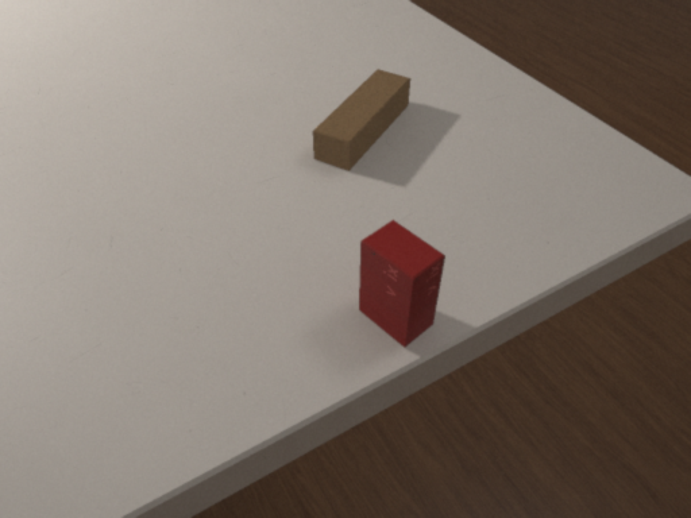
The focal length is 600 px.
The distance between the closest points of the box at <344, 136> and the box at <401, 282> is 4.1 inches.
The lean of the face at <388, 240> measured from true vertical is 90 degrees.
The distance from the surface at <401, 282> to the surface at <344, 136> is 5.8 inches.
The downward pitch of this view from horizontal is 46 degrees.
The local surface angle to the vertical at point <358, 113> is 90 degrees.
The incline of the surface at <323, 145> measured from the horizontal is 90 degrees.
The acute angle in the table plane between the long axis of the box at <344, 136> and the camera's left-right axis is 61 degrees.
